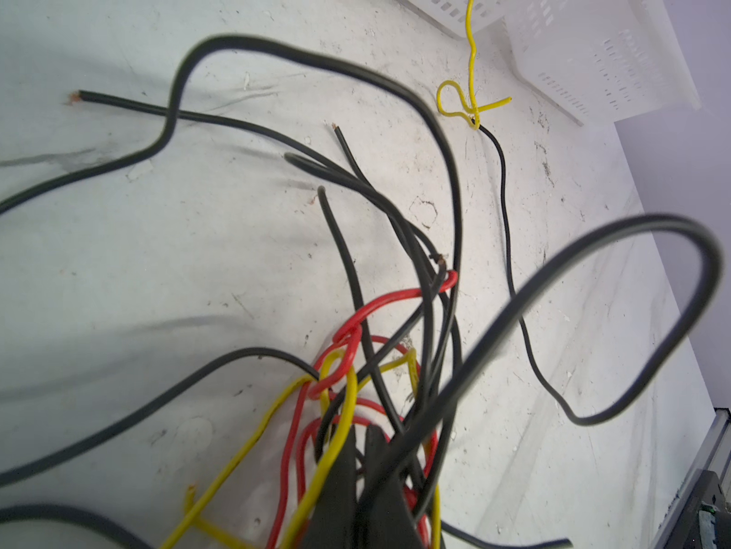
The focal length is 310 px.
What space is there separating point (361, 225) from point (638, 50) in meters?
0.320

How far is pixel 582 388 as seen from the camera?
0.260 meters

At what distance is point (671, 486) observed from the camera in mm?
316

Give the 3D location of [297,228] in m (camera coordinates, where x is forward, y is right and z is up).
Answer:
(0.143, -0.032, 0.020)

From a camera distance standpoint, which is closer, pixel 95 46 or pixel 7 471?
pixel 7 471

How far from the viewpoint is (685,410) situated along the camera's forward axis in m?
0.399

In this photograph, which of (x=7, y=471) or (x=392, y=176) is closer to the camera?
(x=7, y=471)

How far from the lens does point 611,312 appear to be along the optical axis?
336 mm

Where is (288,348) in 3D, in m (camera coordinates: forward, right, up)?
(0.128, -0.032, -0.029)

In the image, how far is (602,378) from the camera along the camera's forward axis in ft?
0.941

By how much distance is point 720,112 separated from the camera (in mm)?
502

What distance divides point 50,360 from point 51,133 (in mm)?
69

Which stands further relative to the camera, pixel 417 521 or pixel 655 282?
pixel 655 282

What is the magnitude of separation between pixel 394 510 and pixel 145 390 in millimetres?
85

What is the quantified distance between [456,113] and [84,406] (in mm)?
271

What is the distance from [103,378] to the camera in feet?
0.308

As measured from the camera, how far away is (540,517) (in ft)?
0.630

